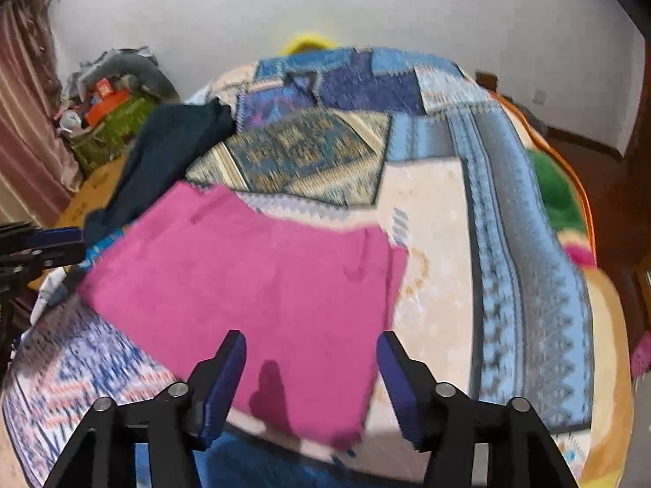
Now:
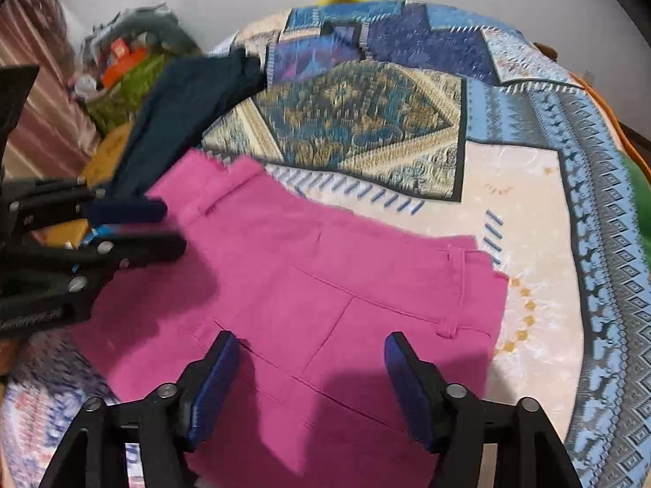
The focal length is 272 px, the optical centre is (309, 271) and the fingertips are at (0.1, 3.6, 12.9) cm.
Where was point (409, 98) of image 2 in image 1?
[342, 136]
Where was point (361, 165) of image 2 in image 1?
[303, 188]
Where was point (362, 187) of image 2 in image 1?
[303, 203]
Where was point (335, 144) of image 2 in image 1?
[284, 174]
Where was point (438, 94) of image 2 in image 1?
[366, 130]
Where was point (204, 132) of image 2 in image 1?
[187, 168]
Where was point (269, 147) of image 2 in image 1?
[237, 179]
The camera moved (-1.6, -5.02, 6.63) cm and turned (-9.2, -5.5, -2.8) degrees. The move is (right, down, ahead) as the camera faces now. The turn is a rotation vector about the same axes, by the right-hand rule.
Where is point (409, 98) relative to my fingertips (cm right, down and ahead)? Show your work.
Same point in image 1: (342, 136)
Lens distortion: too large to triangulate
Depth ≈ 20.8 cm
Right of the camera ≈ 9.6 cm
Down from the camera ≈ -16.5 cm
From the fingertips = (right, down, depth) − fingertips = (9.6, -16.5, 20.8) − (0.1, 3.6, 12.9) = (9.5, -20.1, 7.9) cm
Would the fingertips close on that exact spot? no
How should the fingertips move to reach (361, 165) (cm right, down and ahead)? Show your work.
Same point in image 1: (303, 188)
Lens distortion: too large to triangulate
Depth ≈ 19.7 cm
Right of the camera ≈ 4.1 cm
Down from the camera ≈ -8.2 cm
From the fingertips = (right, down, depth) − fingertips = (4.1, -8.2, 19.7) − (0.1, 3.6, 12.9) = (4.0, -11.8, 6.8) cm
Would the fingertips close on that exact spot? no
